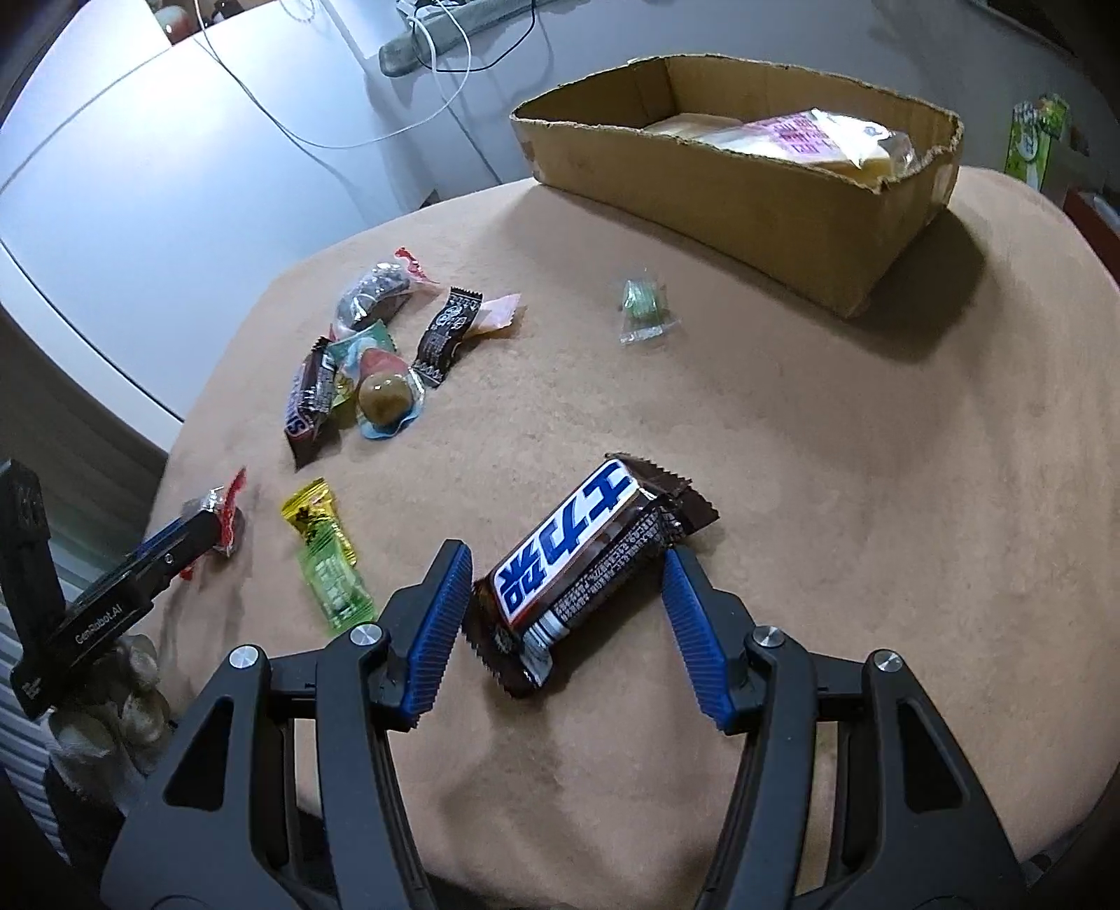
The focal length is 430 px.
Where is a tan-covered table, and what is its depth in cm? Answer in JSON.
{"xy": [876, 491], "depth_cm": 11.2}
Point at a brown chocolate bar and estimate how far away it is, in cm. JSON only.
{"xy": [589, 561], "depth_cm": 11.2}
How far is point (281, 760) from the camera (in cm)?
5.0
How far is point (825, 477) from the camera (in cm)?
12.1
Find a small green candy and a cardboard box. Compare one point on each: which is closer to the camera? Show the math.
Small green candy: pixel (645, 309), depth ≈ 17.4 cm
Cardboard box: pixel (757, 190), depth ≈ 12.9 cm
Depths: 12.9 < 17.4
Answer: cardboard box
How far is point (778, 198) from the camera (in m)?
0.12
